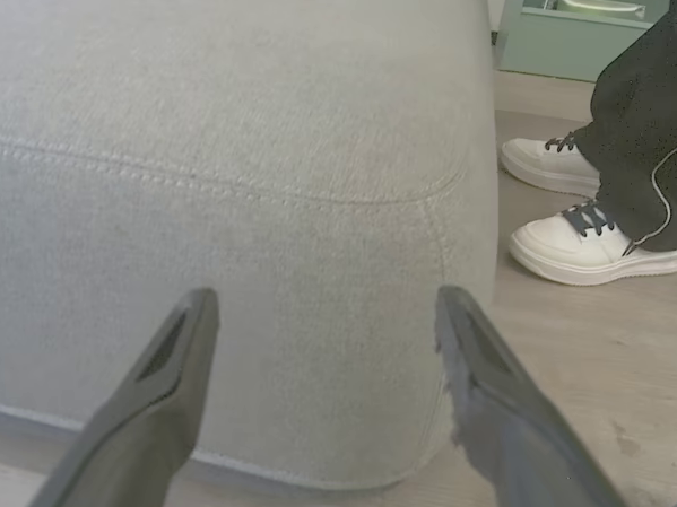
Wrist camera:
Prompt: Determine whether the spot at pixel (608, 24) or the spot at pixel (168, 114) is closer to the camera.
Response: The spot at pixel (168, 114)

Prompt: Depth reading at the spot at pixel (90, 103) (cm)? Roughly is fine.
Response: Approximately 32cm

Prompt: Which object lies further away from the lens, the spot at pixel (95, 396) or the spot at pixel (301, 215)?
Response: The spot at pixel (95, 396)

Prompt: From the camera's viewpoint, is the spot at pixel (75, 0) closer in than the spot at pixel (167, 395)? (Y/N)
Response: N

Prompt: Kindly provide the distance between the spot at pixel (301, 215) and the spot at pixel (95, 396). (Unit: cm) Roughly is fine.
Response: Approximately 21cm

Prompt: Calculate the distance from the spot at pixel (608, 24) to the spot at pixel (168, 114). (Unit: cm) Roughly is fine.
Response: Approximately 153cm

